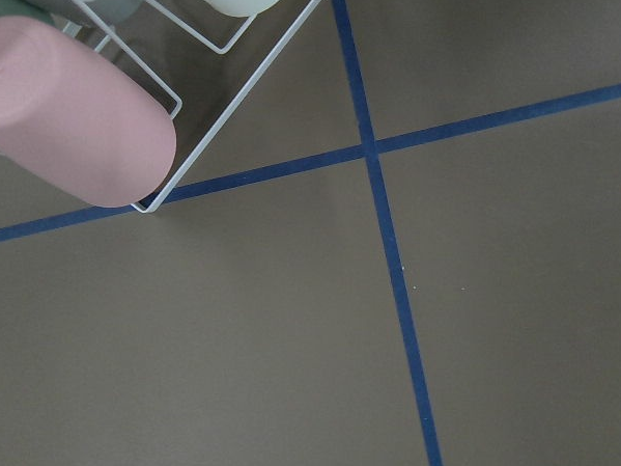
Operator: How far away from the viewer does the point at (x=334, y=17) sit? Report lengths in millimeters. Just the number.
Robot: 346
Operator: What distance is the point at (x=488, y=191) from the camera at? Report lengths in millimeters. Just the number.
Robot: 349
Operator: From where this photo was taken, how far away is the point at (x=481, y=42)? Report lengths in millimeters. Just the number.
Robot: 343
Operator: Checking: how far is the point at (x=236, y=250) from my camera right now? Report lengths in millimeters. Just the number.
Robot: 360
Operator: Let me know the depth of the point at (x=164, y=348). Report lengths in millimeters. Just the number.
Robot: 367
